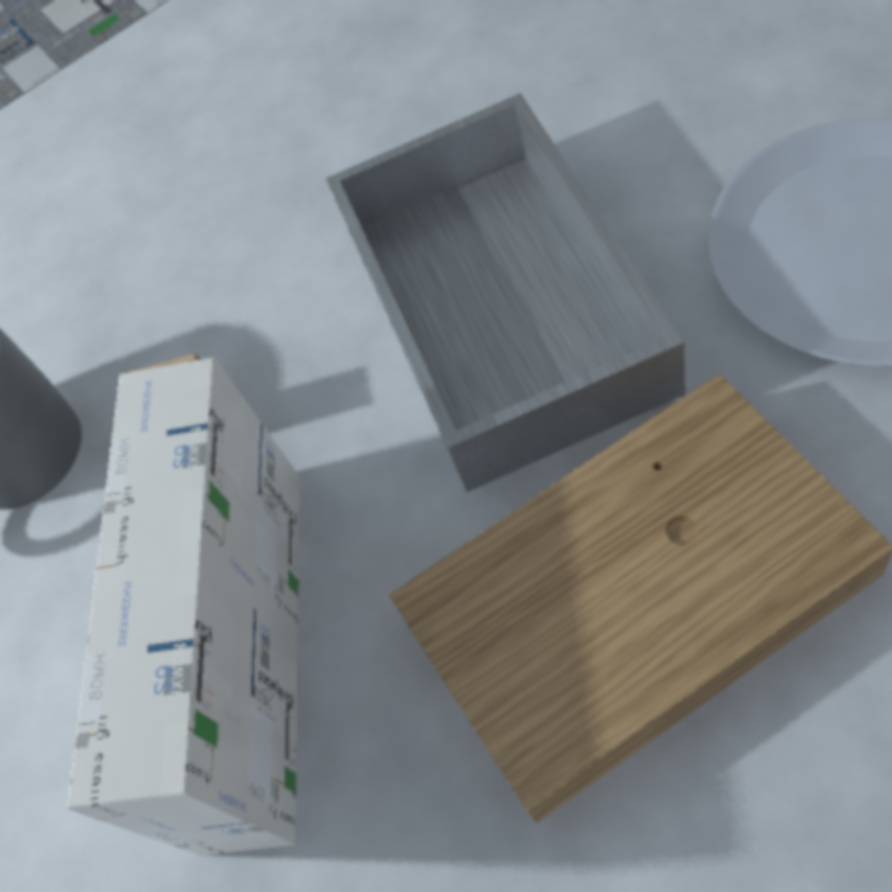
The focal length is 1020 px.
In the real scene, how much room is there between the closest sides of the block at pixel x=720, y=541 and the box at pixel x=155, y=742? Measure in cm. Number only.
6

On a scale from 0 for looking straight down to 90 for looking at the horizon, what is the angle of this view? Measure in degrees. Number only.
32

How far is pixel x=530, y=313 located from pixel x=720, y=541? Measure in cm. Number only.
19

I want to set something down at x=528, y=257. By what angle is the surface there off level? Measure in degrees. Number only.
0

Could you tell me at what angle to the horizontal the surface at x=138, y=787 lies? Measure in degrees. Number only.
0

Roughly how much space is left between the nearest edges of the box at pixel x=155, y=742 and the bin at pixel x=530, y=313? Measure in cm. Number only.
8

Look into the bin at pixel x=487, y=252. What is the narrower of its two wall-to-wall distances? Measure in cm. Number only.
12

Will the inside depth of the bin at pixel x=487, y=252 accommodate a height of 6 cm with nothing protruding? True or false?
False.

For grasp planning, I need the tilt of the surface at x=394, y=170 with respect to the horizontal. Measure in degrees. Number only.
89

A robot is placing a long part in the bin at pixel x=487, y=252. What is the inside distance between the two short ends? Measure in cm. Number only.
20

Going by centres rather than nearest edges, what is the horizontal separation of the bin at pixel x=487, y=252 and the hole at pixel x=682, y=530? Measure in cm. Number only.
19

